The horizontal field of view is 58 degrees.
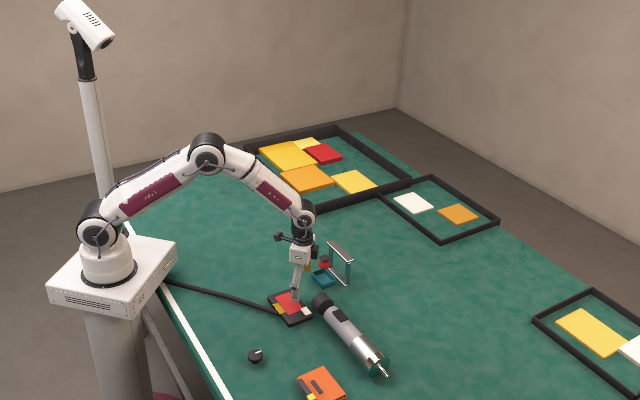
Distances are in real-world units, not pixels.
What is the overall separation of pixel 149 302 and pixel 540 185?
2.76m

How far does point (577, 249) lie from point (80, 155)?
10.748 ft

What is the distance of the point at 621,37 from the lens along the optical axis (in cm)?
335.5

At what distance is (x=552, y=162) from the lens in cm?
398.2

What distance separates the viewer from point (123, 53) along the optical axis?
380.5 cm

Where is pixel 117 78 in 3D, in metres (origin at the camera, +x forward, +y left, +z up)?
(3.860, 1.341, 0.805)

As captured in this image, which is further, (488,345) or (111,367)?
(111,367)

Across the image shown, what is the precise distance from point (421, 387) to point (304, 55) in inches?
133.34

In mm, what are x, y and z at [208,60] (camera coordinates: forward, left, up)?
(4141, 792, 991)

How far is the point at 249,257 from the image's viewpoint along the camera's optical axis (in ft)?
6.83

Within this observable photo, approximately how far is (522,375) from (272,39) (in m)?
3.29

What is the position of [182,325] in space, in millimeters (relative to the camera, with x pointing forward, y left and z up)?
(1778, 420, -383)

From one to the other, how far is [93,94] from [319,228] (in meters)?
0.96

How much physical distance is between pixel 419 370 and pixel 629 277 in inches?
86.95

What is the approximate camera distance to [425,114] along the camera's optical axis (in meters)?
4.99

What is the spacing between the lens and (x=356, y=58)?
15.830 ft

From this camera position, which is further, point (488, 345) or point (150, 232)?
point (150, 232)

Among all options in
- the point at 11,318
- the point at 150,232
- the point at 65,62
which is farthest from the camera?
the point at 65,62

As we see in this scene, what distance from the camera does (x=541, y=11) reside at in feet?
12.35

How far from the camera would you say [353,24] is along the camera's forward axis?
4651mm

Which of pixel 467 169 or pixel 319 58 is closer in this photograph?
pixel 467 169

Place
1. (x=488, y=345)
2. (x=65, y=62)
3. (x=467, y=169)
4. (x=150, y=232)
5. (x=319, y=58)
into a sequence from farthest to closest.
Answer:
(x=319, y=58)
(x=467, y=169)
(x=65, y=62)
(x=150, y=232)
(x=488, y=345)

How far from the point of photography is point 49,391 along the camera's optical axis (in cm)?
247.6
